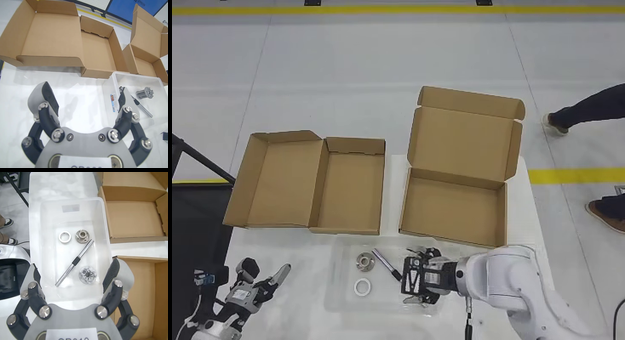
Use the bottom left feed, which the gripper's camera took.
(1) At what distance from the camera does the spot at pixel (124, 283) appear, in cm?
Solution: Roughly 8.1 cm.
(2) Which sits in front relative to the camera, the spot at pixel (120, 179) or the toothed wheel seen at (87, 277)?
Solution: the toothed wheel seen at (87, 277)
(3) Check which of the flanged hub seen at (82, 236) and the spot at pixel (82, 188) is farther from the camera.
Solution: The spot at pixel (82, 188) is the more distant one.
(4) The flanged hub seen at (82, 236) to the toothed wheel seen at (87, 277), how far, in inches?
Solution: roughly 6.4 in
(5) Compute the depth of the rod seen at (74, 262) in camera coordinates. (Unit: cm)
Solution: It's roughly 28.7 cm from the lens.
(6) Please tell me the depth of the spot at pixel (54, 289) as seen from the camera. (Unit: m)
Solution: Looks like 0.275 m.
